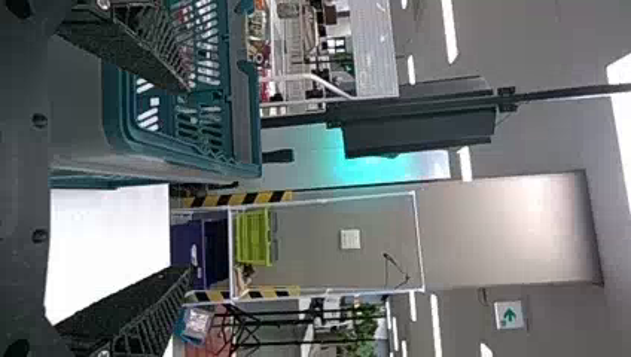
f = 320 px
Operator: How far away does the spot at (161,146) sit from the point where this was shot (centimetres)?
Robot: 22.7 centimetres.
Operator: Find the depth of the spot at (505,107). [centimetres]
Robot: 144.1 centimetres.
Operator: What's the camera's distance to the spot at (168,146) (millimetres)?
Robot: 236 millimetres.
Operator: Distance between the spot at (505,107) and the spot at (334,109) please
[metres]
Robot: 0.768 metres.
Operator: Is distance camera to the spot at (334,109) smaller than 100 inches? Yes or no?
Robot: Yes.
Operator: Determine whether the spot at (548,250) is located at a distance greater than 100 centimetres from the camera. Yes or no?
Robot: Yes.
